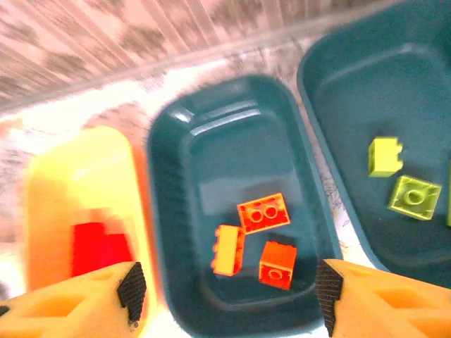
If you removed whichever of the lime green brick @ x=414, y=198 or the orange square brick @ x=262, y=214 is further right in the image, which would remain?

The orange square brick

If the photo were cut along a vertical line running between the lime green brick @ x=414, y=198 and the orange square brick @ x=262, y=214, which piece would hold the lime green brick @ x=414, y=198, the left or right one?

Right

